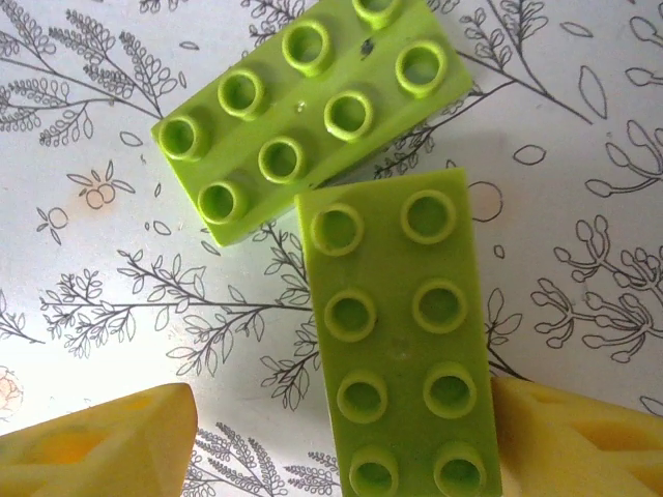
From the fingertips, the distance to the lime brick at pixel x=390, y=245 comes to 1.7 in.
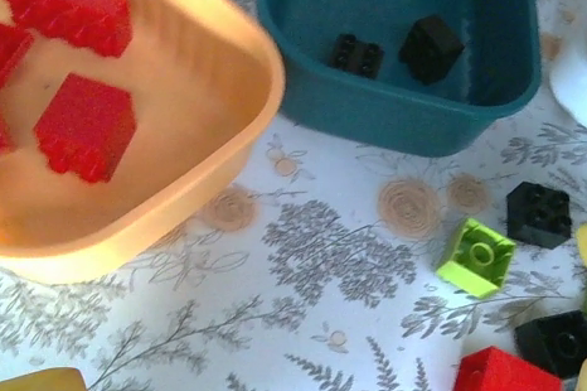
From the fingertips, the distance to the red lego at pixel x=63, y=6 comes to 10.5 in.
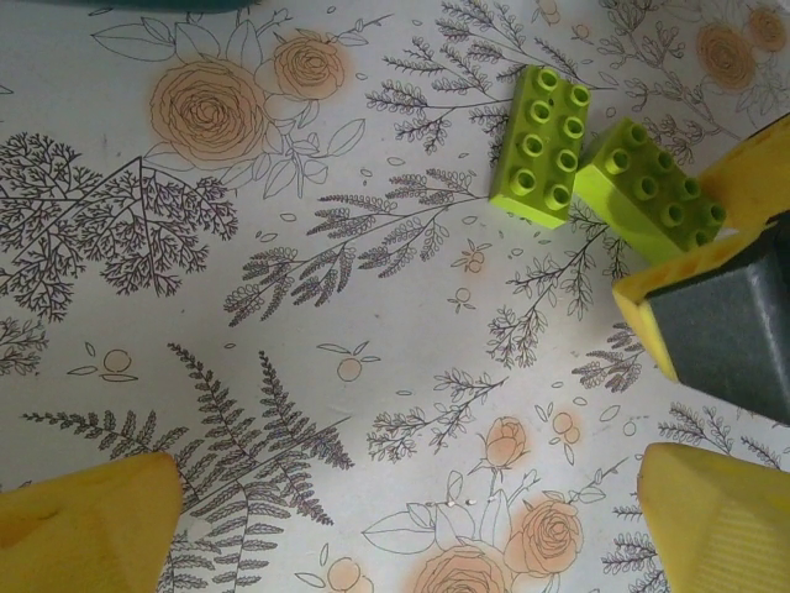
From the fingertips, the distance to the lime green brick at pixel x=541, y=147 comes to 5.7 in.
